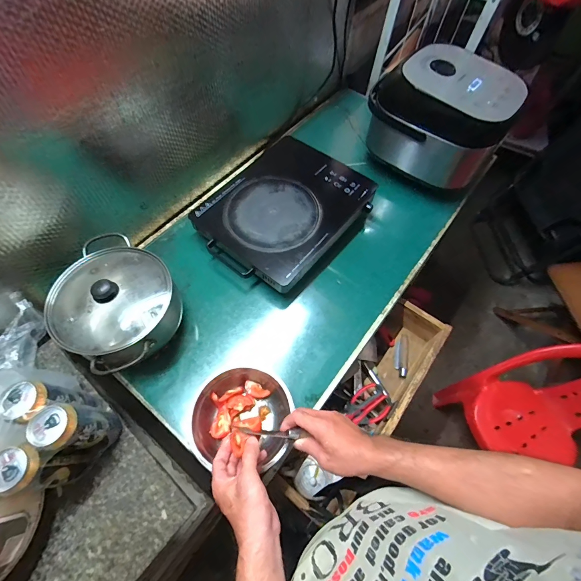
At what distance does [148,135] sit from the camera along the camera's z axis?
0.654 m

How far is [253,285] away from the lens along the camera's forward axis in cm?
76.7

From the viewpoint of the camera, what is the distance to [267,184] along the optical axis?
808 millimetres

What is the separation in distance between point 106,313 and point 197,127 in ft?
1.625

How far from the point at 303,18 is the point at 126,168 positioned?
2.158 ft

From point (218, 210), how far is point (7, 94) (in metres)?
0.398

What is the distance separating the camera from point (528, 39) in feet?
3.901

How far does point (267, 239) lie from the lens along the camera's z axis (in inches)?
28.44

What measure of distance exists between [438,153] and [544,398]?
1036 mm

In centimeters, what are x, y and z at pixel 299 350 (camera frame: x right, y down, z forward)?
(1.8, 12.8, 66.1)

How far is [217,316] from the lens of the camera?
27.45 inches

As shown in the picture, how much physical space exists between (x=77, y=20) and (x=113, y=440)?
688 millimetres

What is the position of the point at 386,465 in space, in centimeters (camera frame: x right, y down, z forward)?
(12.8, 23.3, 41.4)

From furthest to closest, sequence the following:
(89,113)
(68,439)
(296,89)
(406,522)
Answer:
(296,89) → (89,113) → (68,439) → (406,522)

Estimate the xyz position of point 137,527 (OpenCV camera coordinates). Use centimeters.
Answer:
(-26.3, 40.7, 53.2)

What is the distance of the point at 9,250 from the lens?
0.562 meters

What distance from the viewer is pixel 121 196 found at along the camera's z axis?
2.244 ft

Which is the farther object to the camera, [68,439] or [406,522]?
[68,439]

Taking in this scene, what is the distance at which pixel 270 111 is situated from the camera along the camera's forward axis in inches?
38.04

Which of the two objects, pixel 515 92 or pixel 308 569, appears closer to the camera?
pixel 308 569

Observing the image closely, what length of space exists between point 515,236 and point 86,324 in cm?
217.5

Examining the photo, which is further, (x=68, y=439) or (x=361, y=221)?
(x=361, y=221)

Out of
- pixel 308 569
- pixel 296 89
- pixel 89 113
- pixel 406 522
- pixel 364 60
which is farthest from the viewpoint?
pixel 364 60
